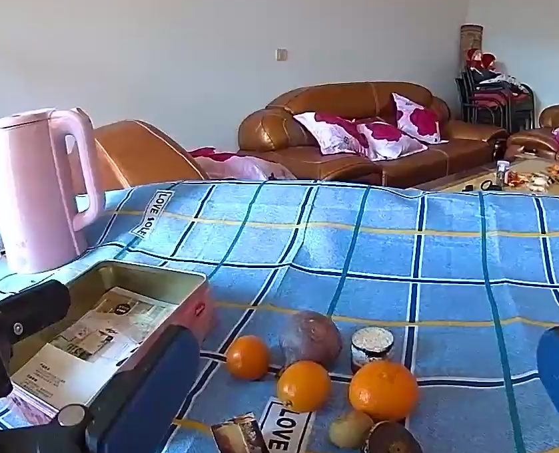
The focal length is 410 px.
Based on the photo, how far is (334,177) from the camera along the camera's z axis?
216.1cm

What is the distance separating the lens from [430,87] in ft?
12.375

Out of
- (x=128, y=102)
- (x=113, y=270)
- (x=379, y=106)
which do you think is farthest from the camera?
(x=379, y=106)

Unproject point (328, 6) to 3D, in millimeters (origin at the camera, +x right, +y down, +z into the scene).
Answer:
(326, -1759, 2923)

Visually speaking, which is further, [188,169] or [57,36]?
[57,36]

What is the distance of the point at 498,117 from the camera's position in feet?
11.108

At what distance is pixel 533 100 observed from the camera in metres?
3.396

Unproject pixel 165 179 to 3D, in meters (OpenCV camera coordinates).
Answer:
(-0.370, -0.144, 1.277)

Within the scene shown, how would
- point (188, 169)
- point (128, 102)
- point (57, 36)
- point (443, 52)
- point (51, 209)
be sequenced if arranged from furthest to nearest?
point (443, 52) > point (128, 102) > point (57, 36) > point (188, 169) > point (51, 209)

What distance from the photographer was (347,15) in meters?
3.043

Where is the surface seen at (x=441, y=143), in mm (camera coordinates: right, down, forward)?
(1244, -651, 2955)

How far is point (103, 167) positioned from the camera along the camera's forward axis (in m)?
1.353

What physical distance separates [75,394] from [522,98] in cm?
419.3

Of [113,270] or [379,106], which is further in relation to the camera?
[379,106]

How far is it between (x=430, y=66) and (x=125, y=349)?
4142 mm

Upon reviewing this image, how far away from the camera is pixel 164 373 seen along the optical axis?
93 millimetres

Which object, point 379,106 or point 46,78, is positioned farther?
point 379,106

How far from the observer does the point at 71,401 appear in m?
0.286

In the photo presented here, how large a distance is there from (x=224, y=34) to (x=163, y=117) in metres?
0.698

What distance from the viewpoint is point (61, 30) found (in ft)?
6.389

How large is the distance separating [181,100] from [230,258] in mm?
2250

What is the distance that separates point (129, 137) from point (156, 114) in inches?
44.04

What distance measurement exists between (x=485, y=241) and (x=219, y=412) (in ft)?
1.151
